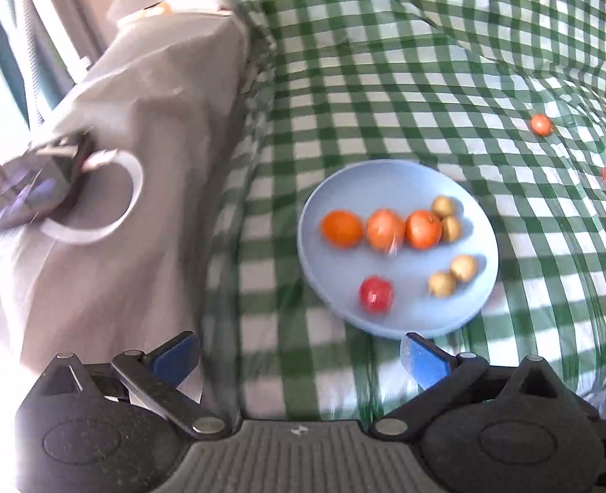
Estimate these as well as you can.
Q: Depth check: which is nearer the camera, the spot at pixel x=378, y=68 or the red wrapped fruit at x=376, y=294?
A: the red wrapped fruit at x=376, y=294
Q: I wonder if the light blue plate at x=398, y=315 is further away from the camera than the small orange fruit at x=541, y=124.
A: no
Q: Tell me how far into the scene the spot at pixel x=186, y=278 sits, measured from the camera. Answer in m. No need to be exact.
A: 0.22 m
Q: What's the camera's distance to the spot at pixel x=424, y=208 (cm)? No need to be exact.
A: 31 cm
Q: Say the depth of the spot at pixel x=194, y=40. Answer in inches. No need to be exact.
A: 12 in
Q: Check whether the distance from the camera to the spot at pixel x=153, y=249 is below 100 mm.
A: no
